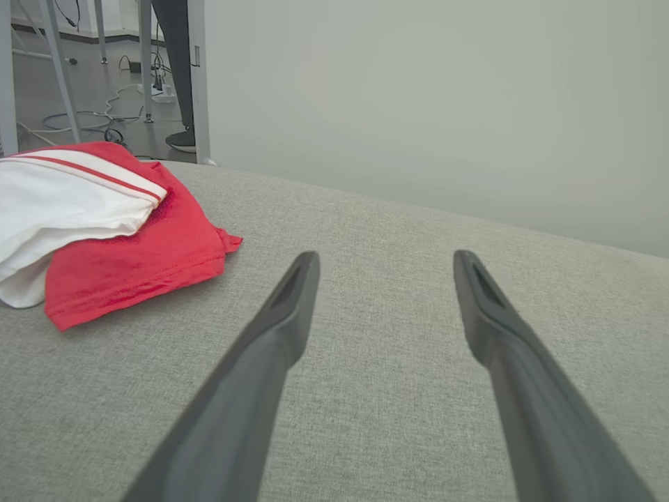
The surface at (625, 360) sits 26.3 cm from the camera.
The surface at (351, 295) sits 28.6 cm from the camera.
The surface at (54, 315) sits 22.2 cm from the camera.
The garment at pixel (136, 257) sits 24.4 cm from the camera.
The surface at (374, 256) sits 33.3 cm from the camera.
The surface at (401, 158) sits 65.3 cm from the camera.
